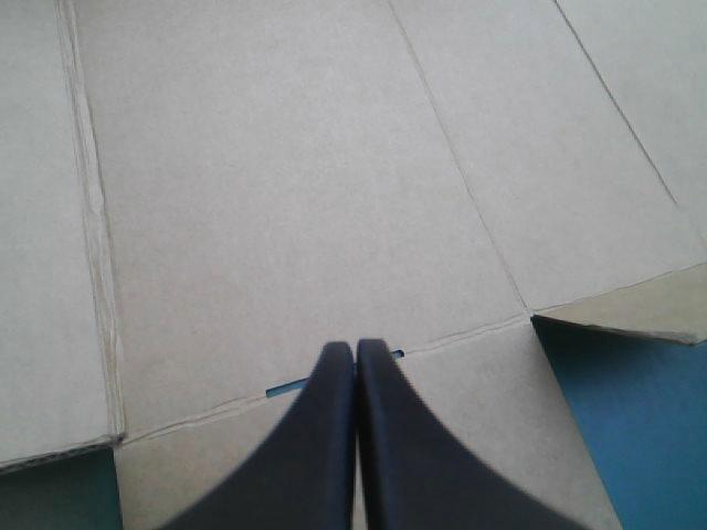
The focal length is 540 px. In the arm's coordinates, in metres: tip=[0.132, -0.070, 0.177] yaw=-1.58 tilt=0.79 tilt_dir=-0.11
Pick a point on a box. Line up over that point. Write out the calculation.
Box: at (288, 199)
Going straight down, the gripper lands at: (328, 427)
Gap right in the image ≈ -0.018 m
Gap up in the image ≈ 0.101 m
Image right, in the arm's axes = (cos(yaw), sin(yaw)) = (cos(-1.58), sin(-1.58)) = (-0.009, -1.000)
Image up, in the arm's axes = (-sin(yaw), cos(yaw)) = (1.000, -0.009)
Move = gap right × image right + gap up × image up = -0.018 × (-0.009, -1.000) + 0.101 × (1.000, -0.009) = (0.101, 0.017) m
Target = tip + move = (0.132, -0.070) + (0.101, 0.017) = (0.233, -0.053) m
Distance to move = √(0.101² + 0.017²) = 0.102 m
Lined up already (within 0.02 m)? 0.102 ≥ 0.02, so no
